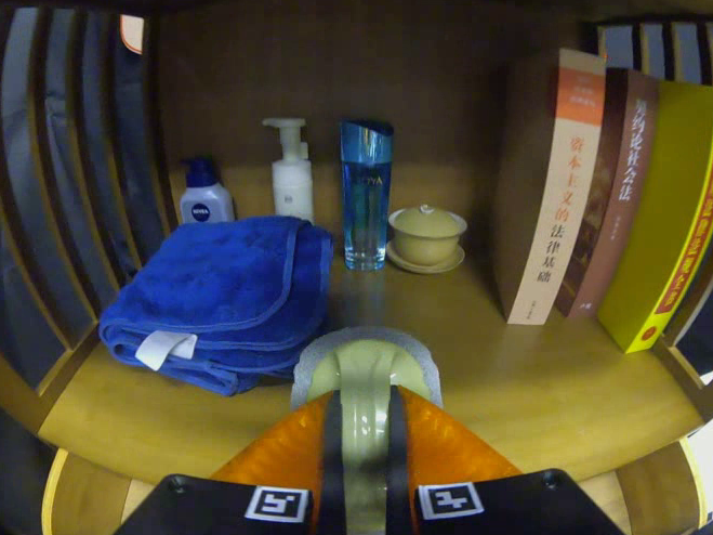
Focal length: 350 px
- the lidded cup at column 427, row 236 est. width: 0.086 m
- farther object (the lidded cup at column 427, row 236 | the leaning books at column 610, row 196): the lidded cup
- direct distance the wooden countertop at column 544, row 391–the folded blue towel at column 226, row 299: 0.266 m
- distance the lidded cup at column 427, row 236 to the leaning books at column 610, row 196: 0.194 m
